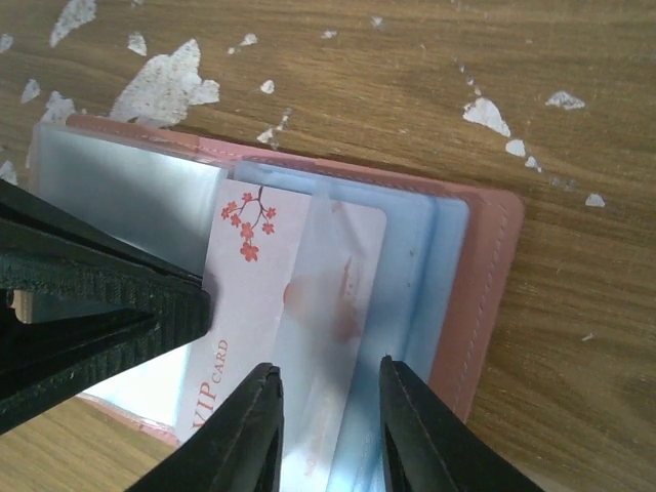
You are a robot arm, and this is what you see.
[request] how much sideways and how much vertical for the gripper to target the blossom-printed card at (x=256, y=282)
Tell me briefly.
[reply] 0.022 m left and 0.010 m up, roughly.
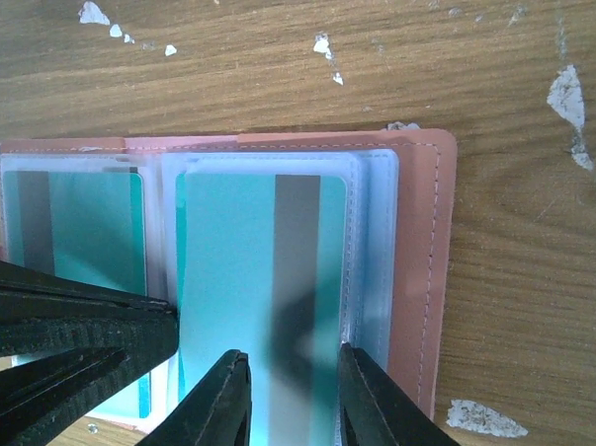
[request] how much sideways and how much vertical for the gripper to target the teal card at (x=259, y=246)
Tell me briefly.
[reply] 0.010 m left and 0.023 m up, roughly.
